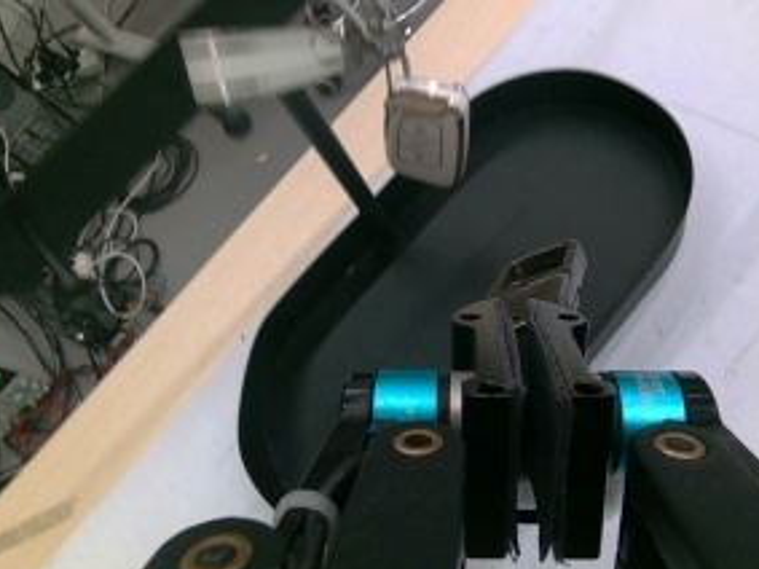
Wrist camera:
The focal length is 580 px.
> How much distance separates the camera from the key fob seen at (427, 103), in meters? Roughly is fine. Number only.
0.25
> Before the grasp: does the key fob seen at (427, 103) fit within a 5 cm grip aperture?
yes
